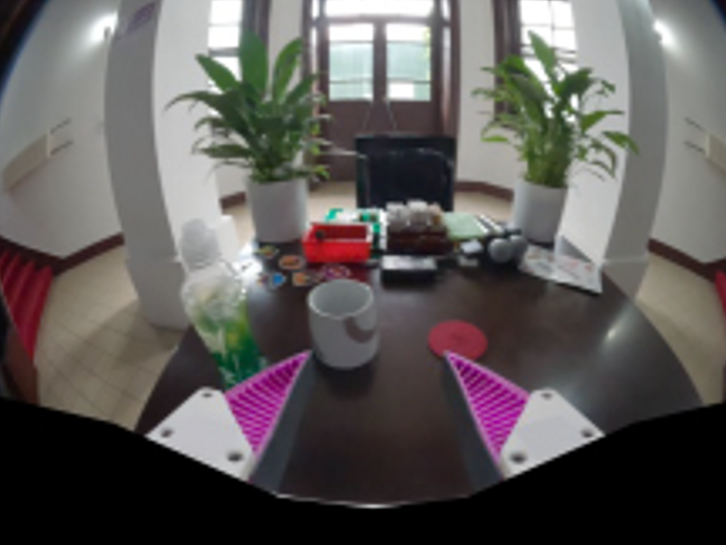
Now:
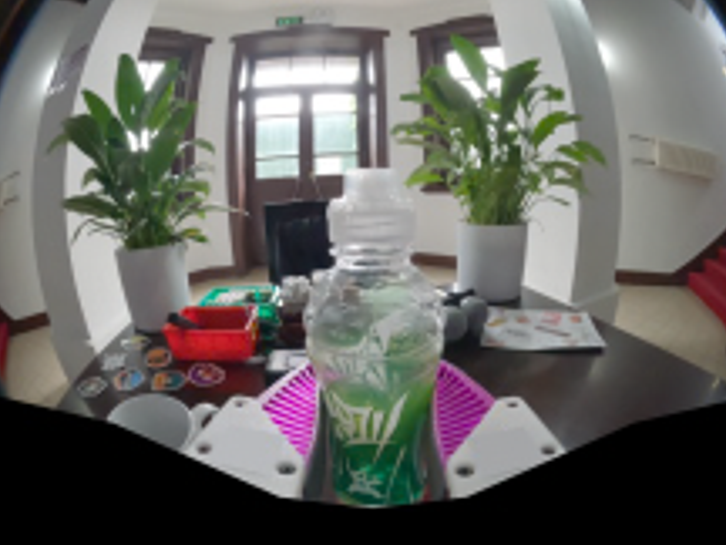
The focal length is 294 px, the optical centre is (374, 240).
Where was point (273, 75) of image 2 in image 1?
[346, 4]
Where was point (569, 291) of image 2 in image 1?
[604, 247]
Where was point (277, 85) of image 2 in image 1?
[349, 14]
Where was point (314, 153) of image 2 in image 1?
[387, 77]
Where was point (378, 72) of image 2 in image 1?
[451, 8]
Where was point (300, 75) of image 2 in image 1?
[373, 5]
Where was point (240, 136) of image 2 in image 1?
[314, 60]
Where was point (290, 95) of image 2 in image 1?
[363, 23]
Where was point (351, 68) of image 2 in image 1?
[425, 2]
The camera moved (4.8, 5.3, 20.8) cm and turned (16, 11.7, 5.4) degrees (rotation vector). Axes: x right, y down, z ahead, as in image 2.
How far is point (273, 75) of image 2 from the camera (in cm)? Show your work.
Match in image 1: (346, 4)
Lens distortion: too large to triangulate
Depth ≈ 319.6 cm
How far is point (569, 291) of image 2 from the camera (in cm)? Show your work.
Match in image 1: (604, 247)
Lens distortion: too large to triangulate
Depth ≈ 102.5 cm
